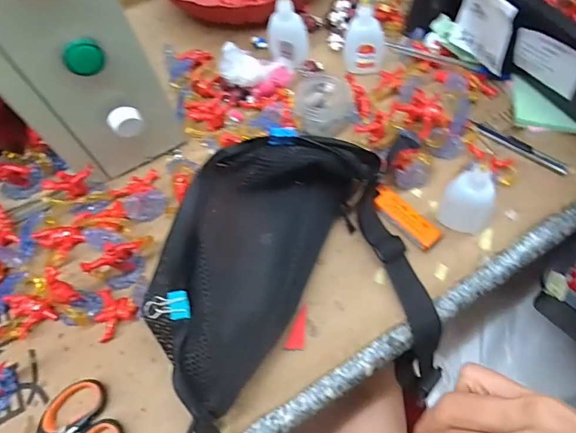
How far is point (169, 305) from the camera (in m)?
0.297
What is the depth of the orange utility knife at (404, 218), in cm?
41.0
